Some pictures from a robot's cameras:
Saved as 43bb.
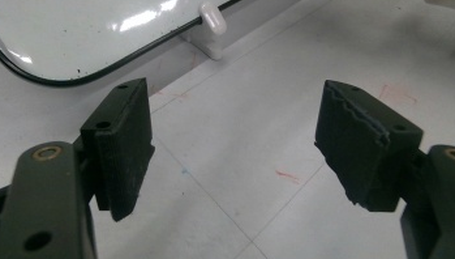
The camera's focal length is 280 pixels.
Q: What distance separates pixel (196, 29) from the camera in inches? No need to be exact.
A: 8 inches
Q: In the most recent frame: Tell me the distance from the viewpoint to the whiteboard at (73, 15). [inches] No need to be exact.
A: 5 inches
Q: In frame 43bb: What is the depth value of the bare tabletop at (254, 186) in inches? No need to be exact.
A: 6 inches
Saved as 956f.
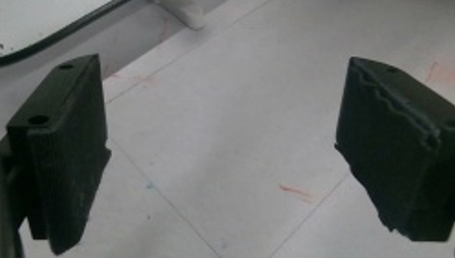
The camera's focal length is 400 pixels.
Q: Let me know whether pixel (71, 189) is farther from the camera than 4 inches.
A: no
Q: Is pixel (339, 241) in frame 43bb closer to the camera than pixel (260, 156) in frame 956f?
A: yes
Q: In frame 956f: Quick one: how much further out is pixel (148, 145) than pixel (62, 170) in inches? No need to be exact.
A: 3 inches
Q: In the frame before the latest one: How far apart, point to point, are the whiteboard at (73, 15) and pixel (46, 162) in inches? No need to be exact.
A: 4 inches
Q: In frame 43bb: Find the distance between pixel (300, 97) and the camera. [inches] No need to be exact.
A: 8 inches
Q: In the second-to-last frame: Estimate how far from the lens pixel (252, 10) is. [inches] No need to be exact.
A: 10 inches
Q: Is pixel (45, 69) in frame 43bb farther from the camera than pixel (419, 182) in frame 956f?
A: yes
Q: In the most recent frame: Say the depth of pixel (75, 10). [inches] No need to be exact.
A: 6 inches
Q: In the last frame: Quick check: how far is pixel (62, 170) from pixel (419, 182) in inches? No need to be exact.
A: 3 inches
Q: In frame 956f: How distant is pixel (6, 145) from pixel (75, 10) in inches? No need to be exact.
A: 4 inches
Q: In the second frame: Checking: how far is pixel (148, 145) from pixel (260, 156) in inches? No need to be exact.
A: 2 inches
